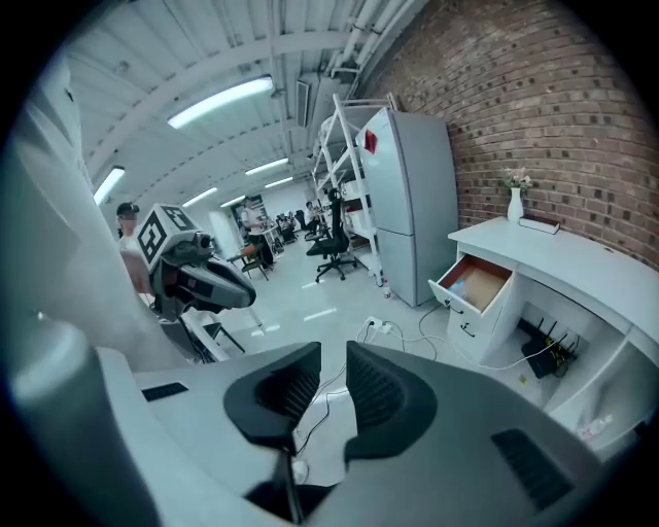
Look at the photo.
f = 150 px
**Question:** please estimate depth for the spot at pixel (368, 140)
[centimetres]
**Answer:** ~104.5 centimetres

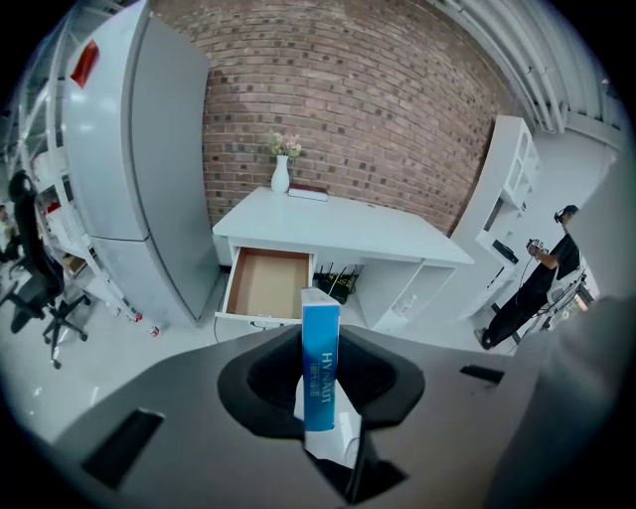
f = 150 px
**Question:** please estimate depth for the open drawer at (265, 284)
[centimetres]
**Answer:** ~64.6 centimetres

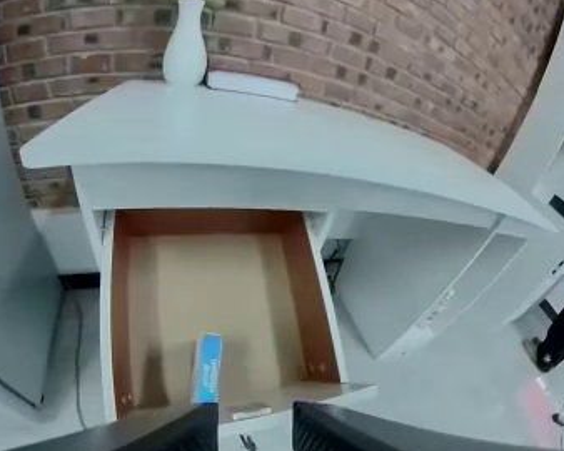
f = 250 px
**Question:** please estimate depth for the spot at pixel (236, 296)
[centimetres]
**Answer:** ~42.0 centimetres

